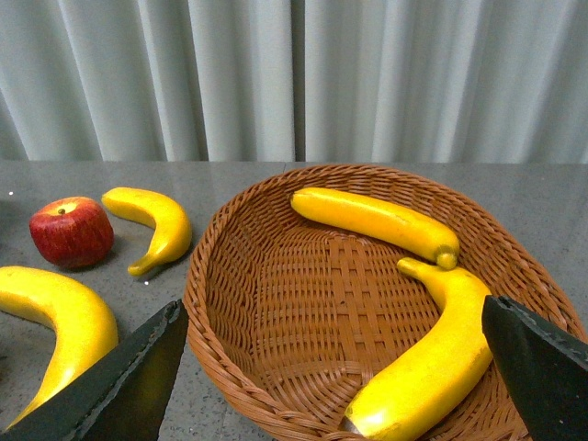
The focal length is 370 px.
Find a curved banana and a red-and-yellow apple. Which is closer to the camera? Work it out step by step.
Curved banana: pixel (145, 207), depth ≈ 42.3 cm
Red-and-yellow apple: pixel (72, 234), depth ≈ 34.7 cm
Depths: 34.7 < 42.3
Answer: red-and-yellow apple
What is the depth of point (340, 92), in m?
0.61
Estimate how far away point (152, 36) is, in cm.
54.6
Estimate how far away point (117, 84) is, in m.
0.60
